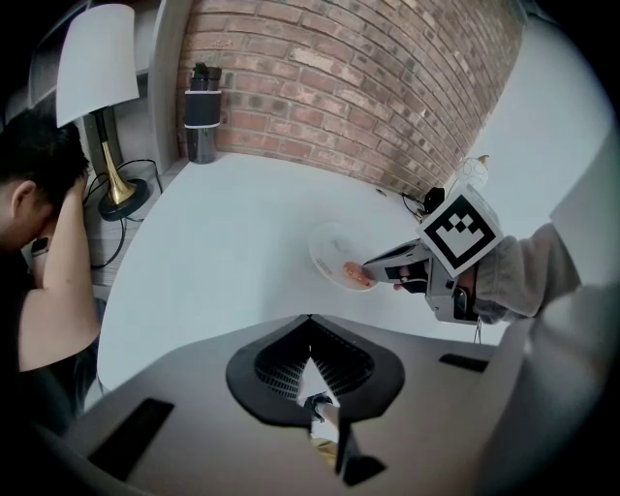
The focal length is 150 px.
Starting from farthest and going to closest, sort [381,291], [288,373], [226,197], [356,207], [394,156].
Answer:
[394,156] → [356,207] → [226,197] → [381,291] → [288,373]

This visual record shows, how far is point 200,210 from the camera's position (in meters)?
0.222

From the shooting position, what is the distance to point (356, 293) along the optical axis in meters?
0.216

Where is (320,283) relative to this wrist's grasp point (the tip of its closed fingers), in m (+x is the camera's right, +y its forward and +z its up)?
(0.010, 0.099, -0.003)

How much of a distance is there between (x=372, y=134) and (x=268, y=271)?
1.961ft

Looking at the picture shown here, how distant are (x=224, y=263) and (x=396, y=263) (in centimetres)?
22.8

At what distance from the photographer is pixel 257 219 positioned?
25.2 centimetres

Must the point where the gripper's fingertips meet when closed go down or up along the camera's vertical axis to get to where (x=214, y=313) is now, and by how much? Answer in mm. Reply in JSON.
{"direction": "down", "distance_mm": 23}

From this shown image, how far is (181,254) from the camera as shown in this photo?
0.165 metres

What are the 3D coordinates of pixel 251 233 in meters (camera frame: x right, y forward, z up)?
(-0.091, 0.228, 0.018)

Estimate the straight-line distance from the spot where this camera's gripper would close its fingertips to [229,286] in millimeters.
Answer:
118

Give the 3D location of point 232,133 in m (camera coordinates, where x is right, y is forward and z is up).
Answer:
(-0.233, 0.362, 0.350)

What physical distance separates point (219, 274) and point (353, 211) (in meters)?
0.343

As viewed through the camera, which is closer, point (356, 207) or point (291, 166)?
point (356, 207)

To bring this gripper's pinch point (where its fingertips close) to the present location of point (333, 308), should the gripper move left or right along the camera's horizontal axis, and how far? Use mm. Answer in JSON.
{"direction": "right", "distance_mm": 28}

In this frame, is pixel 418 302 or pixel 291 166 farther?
pixel 291 166

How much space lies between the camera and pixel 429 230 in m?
0.129

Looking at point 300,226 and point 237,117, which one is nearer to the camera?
point 300,226

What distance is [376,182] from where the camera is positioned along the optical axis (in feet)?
2.061

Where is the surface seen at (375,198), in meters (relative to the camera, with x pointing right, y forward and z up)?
(0.259, 0.517, 0.180)

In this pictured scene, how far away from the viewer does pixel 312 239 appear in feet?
0.811

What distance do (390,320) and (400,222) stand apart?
380 mm

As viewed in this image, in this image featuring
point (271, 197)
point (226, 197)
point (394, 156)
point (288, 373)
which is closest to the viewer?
point (288, 373)

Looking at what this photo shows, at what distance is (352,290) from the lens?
20.7cm

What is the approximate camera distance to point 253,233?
0.229 m

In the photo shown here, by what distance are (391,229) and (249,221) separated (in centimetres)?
38.5

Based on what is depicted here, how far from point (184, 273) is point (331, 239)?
0.239m
